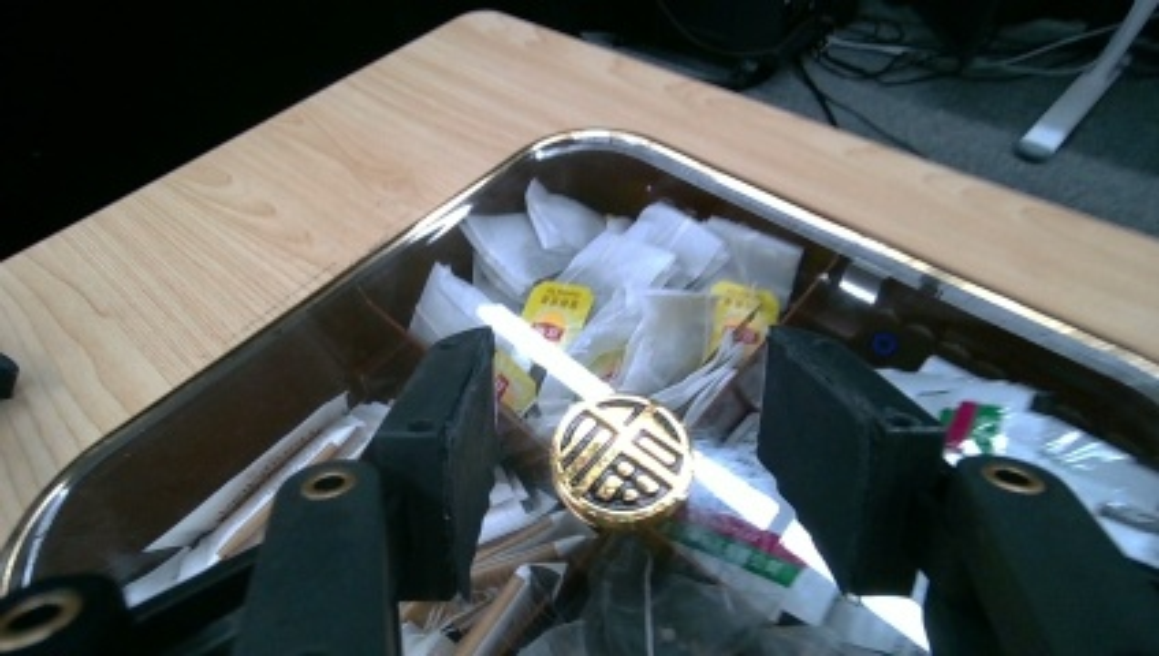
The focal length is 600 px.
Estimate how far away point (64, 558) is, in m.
0.160
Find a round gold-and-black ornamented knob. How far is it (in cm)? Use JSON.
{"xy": [621, 446], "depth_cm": 14.0}
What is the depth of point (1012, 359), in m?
0.192
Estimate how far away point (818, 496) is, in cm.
8.4
